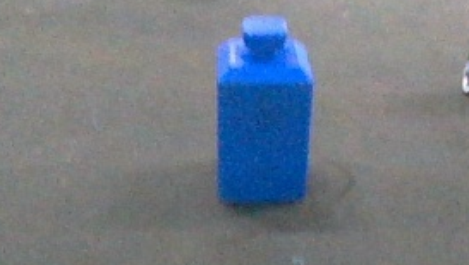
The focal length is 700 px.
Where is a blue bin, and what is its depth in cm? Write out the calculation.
Location: (263, 71)
Edge pixels: (264, 16), (267, 202)
Size in the image = √((267 − 264)² + (202 − 16)²) = 186 px
Actual size ≈ 9.5 cm
Depth = focal length × actual size / size in the image = 700 × 9.5 / 186 = 35.8 cm
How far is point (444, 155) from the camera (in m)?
0.42
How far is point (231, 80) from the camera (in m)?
0.33
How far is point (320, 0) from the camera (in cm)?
67.5
